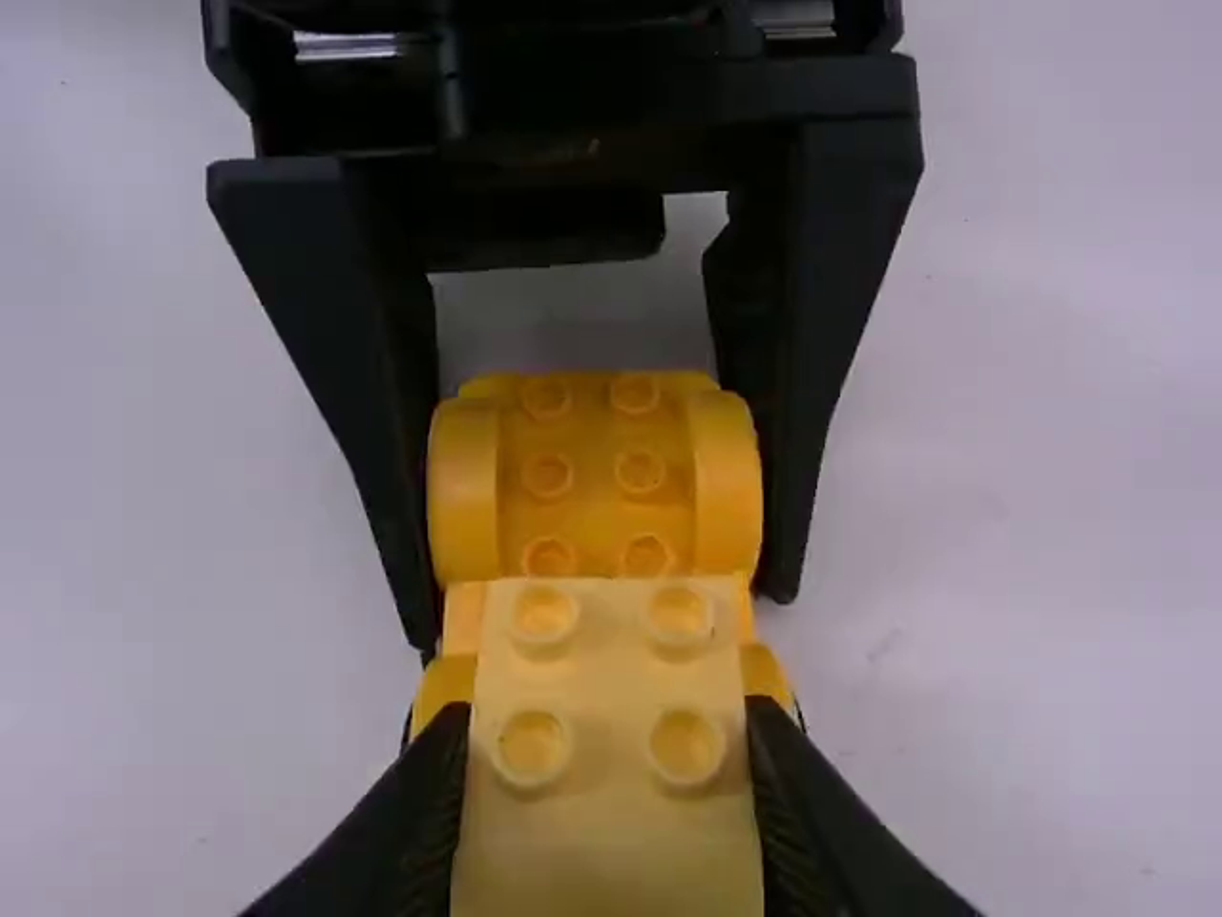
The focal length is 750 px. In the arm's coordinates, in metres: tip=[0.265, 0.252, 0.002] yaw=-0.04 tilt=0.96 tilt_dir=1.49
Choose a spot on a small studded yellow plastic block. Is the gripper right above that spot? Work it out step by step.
Small studded yellow plastic block: at (566, 472)
Going straight down, the gripper lands at: (618, 742)
Gap right in the image ≈ -0.008 m
Gap up in the image ≈ 0.047 m
Image right, in the arm's axes = (cos(yaw), sin(yaw)) = (cos(-0.04), sin(-0.04)) = (0.999, -0.040)
Image up, in the arm's axes = (-sin(yaw), cos(yaw)) = (0.040, 0.999)
Move = gap right * image right + gap up * image up = -0.008 * (0.999, -0.040) + 0.047 * (0.040, 0.999) = (-0.006, 0.047) m
Target = tip + move = (0.265, 0.252) + (-0.006, 0.047) = (0.259, 0.299) m
Distance to move = sqrt((-0.006)^2 + 0.047^2) = 0.047 m
Lined up (within 0.02 m)? 0.047 >= 0.02, so no
